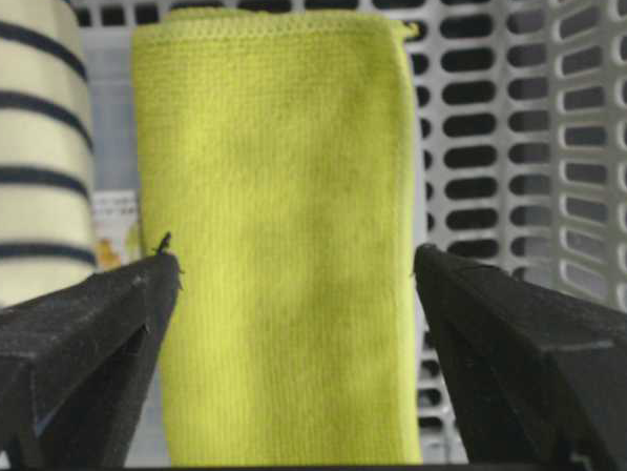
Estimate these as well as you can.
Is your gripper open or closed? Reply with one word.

Open

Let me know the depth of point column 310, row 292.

about 21.2 centimeters

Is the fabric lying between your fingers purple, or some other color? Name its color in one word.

Yellow

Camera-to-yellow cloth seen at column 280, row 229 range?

about 21.0 centimeters

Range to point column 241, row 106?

about 20.3 centimeters

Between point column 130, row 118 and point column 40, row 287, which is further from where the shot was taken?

point column 130, row 118

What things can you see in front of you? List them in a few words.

Yellow cloth, striped fabric, slotted plastic basket, gripper fingers

